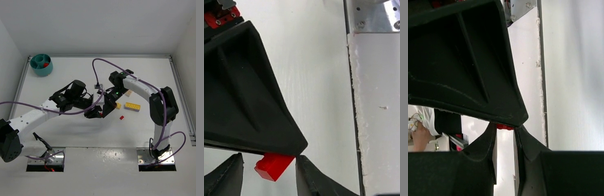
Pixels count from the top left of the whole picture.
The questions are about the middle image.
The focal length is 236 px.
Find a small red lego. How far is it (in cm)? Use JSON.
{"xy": [273, 166], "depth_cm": 14.2}
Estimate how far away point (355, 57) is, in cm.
35.7
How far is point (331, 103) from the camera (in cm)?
34.5
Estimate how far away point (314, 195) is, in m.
0.084
